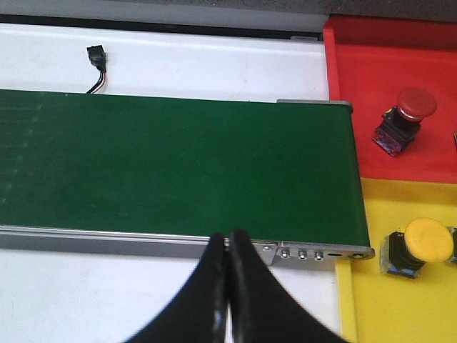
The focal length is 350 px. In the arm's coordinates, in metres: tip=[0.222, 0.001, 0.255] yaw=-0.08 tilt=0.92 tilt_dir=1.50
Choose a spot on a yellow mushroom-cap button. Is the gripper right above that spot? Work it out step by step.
Yellow mushroom-cap button: at (429, 242)
Spot straight below the gripper: (239, 341)
Gap right in the image ≈ 0.155 m
Gap up in the image ≈ 0.063 m
Image right, in the arm's axes = (cos(yaw), sin(yaw)) = (cos(-0.08), sin(-0.08)) = (0.997, -0.080)
Image up, in the arm's axes = (-sin(yaw), cos(yaw)) = (0.080, 0.997)
Move = gap right * image right + gap up * image up = 0.155 * (0.997, -0.080) + 0.063 * (0.080, 0.997) = (0.160, 0.050) m
New position = tip + move = (0.222, 0.001) + (0.160, 0.050) = (0.382, 0.051) m
Distance to move = sqrt(0.160^2 + 0.050^2) = 0.168 m
Lined up (within 0.02 m)? 0.168 >= 0.02, so no
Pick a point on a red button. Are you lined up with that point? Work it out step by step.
Red button: at (416, 103)
Spot straight below the gripper: (239, 341)
Gap right in the image ≈ 0.183 m
Gap up in the image ≈ 0.203 m
Image right, in the arm's axes = (cos(yaw), sin(yaw)) = (cos(-0.08), sin(-0.08)) = (0.997, -0.080)
Image up, in the arm's axes = (-sin(yaw), cos(yaw)) = (0.080, 0.997)
Move = gap right * image right + gap up * image up = 0.183 * (0.997, -0.080) + 0.203 * (0.080, 0.997) = (0.199, 0.188) m
New position = tip + move = (0.222, 0.001) + (0.199, 0.188) = (0.421, 0.189) m
Distance to move = sqrt(0.199^2 + 0.188^2) = 0.274 m
Lined up (within 0.02 m)? 0.274 >= 0.02, so no
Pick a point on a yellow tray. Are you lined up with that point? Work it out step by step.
Yellow tray: at (393, 309)
Spot straight below the gripper: (239, 341)
Gap right in the image ≈ 0.144 m
Gap up in the image ≈ 0.026 m
Image right, in the arm's axes = (cos(yaw), sin(yaw)) = (cos(-0.08), sin(-0.08)) = (0.997, -0.080)
Image up, in the arm's axes = (-sin(yaw), cos(yaw)) = (0.080, 0.997)
Move = gap right * image right + gap up * image up = 0.144 * (0.997, -0.080) + 0.026 * (0.080, 0.997) = (0.146, 0.014) m
New position = tip + move = (0.222, 0.001) + (0.146, 0.014) = (0.368, 0.015) m
Distance to move = sqrt(0.146^2 + 0.014^2) = 0.147 m
Lined up (within 0.02 m)? 0.147 >= 0.02, so no
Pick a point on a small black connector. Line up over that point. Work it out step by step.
Small black connector: at (97, 56)
Spot straight below the gripper: (239, 341)
Gap right in the image ≈ -0.181 m
Gap up in the image ≈ 0.341 m
Image right, in the arm's axes = (cos(yaw), sin(yaw)) = (cos(-0.08), sin(-0.08)) = (0.997, -0.080)
Image up, in the arm's axes = (-sin(yaw), cos(yaw)) = (0.080, 0.997)
Move = gap right * image right + gap up * image up = -0.181 * (0.997, -0.080) + 0.341 * (0.080, 0.997) = (-0.153, 0.354) m
New position = tip + move = (0.222, 0.001) + (-0.153, 0.354) = (0.069, 0.355) m
Distance to move = sqrt((-0.153)^2 + 0.354^2) = 0.386 m
Already lined up (within 0.02 m)? 0.386 >= 0.02, so no
